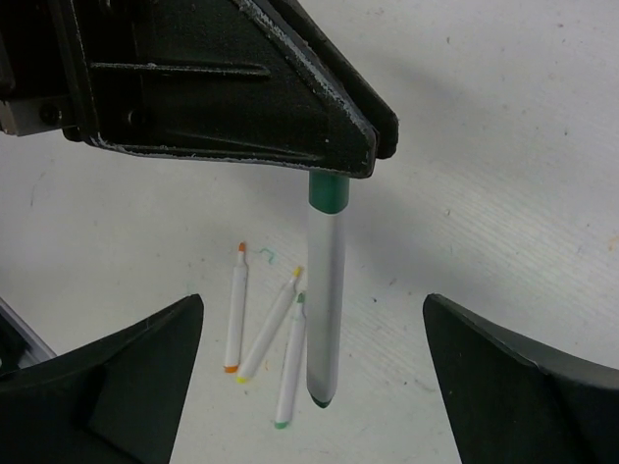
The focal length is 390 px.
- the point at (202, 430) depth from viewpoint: 0.347 meters
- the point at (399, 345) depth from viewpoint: 0.291 meters
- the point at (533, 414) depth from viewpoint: 0.073 meters
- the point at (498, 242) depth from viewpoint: 0.271 meters
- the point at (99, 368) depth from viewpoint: 0.079 meters
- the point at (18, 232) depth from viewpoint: 0.435 meters
